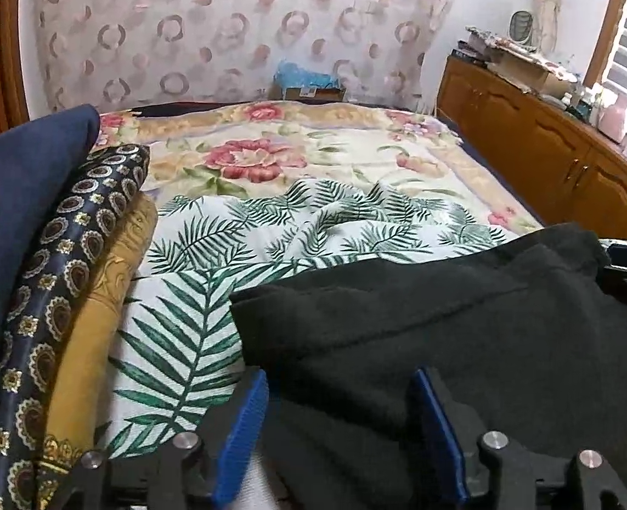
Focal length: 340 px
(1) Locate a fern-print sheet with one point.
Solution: (182, 330)
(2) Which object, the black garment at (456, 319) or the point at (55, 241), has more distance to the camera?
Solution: the black garment at (456, 319)
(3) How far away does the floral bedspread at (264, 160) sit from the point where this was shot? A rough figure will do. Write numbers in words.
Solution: eight hundred forty-five millimetres
